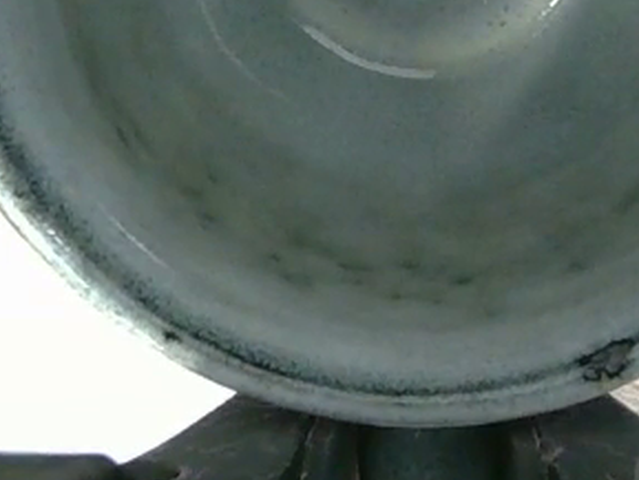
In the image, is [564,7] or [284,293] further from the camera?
[564,7]

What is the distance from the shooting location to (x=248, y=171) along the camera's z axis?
10.5 cm

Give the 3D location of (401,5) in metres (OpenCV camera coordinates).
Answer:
(0.012, -0.033, 0.121)

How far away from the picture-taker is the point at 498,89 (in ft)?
0.382

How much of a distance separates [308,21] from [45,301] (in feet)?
0.320

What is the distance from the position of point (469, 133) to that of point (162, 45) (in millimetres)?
40

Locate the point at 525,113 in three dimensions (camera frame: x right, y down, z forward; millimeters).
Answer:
(27, -17, 113)

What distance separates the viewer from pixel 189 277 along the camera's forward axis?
9.0 centimetres

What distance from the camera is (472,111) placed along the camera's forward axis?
11.6 cm

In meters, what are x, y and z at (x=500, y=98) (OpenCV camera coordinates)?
(0.025, -0.019, 0.116)

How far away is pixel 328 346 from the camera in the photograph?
89 mm

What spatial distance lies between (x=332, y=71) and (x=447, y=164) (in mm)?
21

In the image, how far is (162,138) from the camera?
9.9 centimetres

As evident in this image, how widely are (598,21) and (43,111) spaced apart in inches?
2.72

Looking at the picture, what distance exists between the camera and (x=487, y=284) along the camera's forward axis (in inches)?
3.77

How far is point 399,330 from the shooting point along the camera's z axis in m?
0.091

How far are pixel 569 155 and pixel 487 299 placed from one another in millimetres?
25

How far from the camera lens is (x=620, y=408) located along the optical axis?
90mm

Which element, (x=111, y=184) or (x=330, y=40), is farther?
(x=330, y=40)
